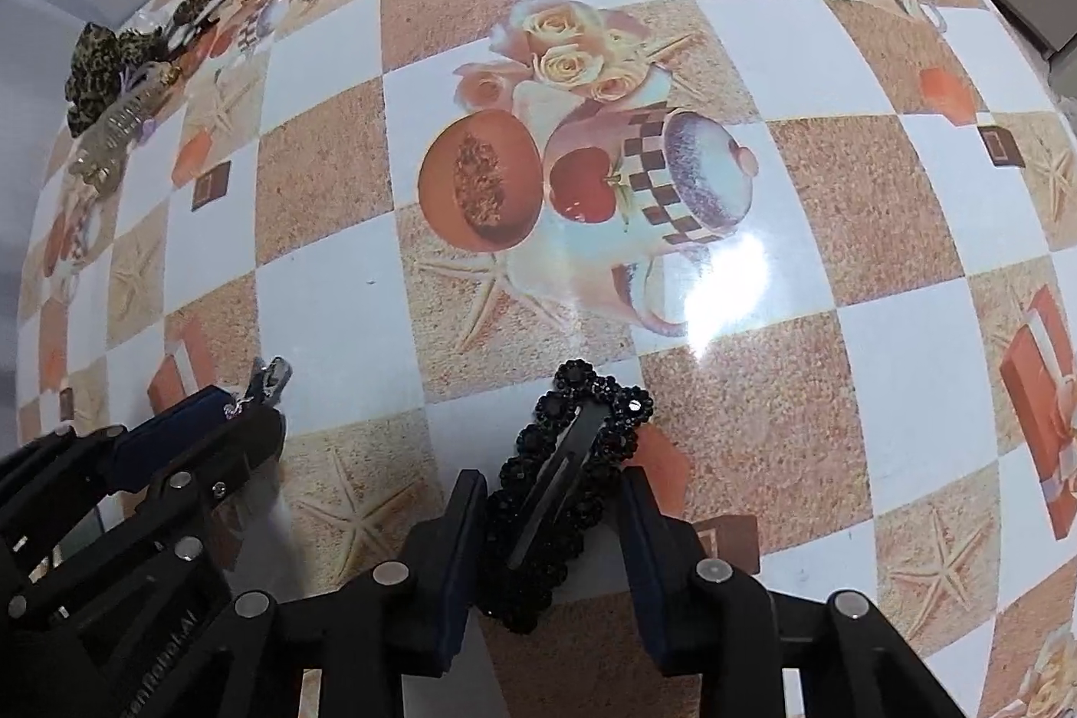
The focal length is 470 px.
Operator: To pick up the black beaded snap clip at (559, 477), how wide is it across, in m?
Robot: 0.029 m
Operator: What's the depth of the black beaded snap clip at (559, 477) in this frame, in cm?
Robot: 11.7 cm
